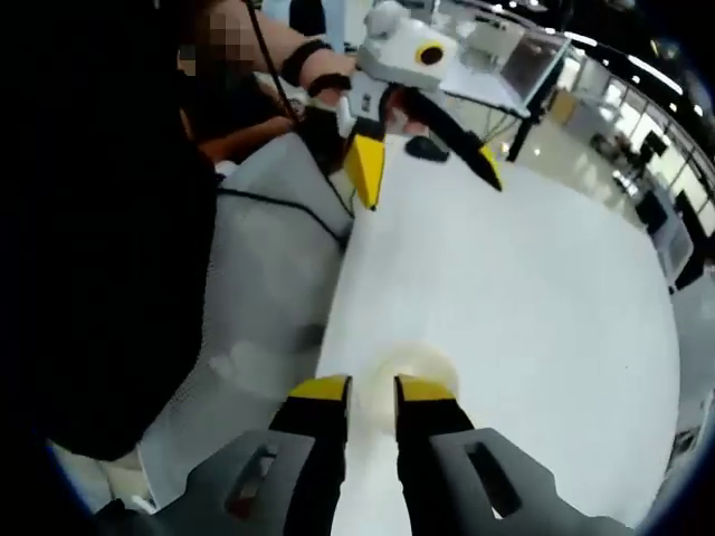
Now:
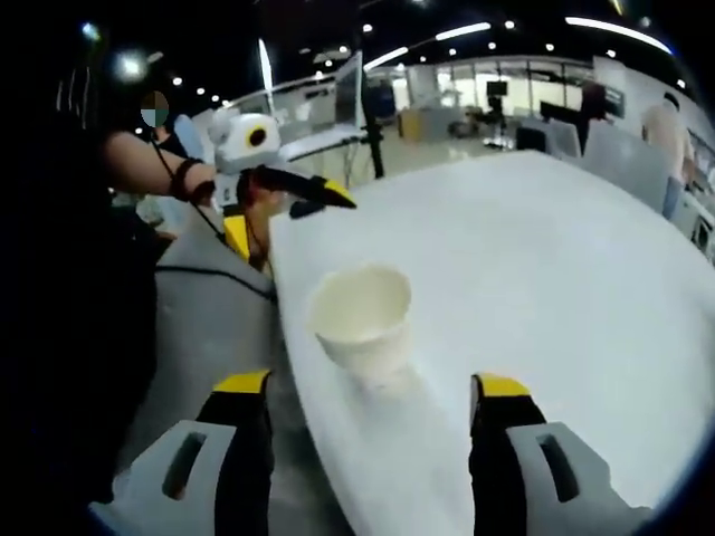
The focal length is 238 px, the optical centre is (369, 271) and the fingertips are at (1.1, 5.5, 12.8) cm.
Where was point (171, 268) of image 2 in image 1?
[237, 193]
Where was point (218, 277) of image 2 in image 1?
[294, 210]
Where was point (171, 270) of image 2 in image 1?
[237, 195]
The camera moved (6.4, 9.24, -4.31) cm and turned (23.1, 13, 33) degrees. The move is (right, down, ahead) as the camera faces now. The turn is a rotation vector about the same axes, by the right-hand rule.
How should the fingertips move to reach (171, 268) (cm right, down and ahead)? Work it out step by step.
Match in image 1: (237, 193)
Lens distortion: large, but it mostly cancels out here
Without the rotation = (237, 193) rotated by (-23.1, -13, -33) degrees = (156, 400)
Parallax in y = 400 − 268 = 132 px
Pixels from centre = 400 − 271 = 129 px
Depth = (focal length × move down − pixels from centre × move ahead) / parallax = (238 × 9.24 − 129 × (-4.31)) / 132 = (2199.12 − (-555.99)) / 132 = 2755.11 / 132 = 20.9 cm
Right of the camera ≈ -23.6 cm
Down from the camera ≈ -0.4 cm
Offset = (right, down, depth) − fingertips = (-23.6, -0.4, 20.9) − (1.1, 5.5, 12.8) = (-24.7, -5.9, 8.1) cm
Between the fingers? no
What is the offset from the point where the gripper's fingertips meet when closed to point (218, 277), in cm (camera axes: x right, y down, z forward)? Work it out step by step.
Match in image 1: (294, 210)
Lens distortion: large, but it mostly cancels out here
Without the rotation = (294, 210) rotated by (-23.1, -13, -33) degrees = (233, 376)
Parallax in y = 376 − 277 = 99 px
Pixels from centre = 376 − 271 = 105 px
Depth = (focal length × move down − pixels from centre × move ahead) / parallax = (238 × 9.24 − 105 × (-4.31)) / 99 = (2199.12 − (-452.55)) / 99 = 2651.67 / 99 = 26.8 cm
Right of the camera ≈ -20.0 cm
Down from the camera ≈ 0.7 cm
Offset = (right, down, depth) − fingertips = (-20.0, 0.7, 26.8) − (1.1, 5.5, 12.8) = (-21.1, -4.8, 14.0) cm
Between the fingers? no
